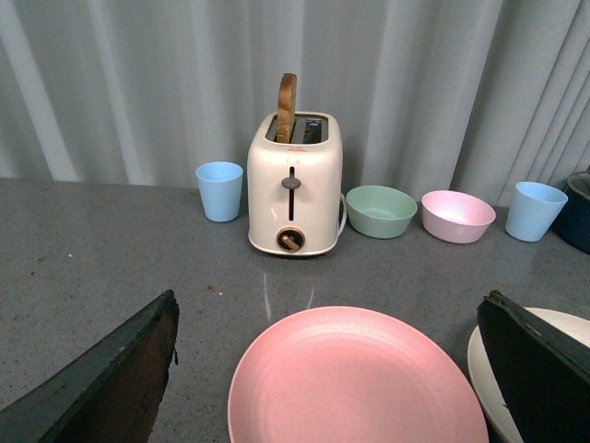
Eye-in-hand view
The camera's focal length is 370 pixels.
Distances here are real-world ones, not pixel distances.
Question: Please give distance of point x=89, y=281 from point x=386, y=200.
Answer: Best guess: 50.5 centimeters.

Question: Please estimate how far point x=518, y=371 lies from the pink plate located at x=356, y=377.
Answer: About 32.7 centimeters apart.

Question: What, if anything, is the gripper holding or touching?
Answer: The gripper does not appear to be holding or touching anything.

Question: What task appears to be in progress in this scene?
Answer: Apparently preparing or serving toast

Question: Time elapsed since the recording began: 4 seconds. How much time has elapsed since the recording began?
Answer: 4 seconds

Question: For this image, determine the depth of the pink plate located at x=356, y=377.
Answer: The depth is 38.5 centimeters.

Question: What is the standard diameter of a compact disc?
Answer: A standard compact disc is 12 centimetres in diameter.

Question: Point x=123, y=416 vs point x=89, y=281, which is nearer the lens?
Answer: Point x=123, y=416 is in front.

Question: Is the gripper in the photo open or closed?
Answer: The gripper is open.

